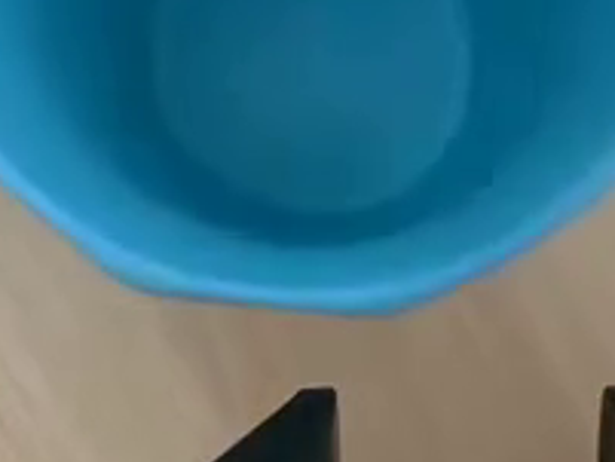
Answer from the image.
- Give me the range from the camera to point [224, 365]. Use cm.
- 19.9 cm
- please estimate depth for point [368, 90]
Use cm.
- 16.0 cm
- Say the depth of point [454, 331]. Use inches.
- 7.8 in
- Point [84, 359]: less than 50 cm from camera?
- yes
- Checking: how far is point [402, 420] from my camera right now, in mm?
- 199 mm
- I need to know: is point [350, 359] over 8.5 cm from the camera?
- yes
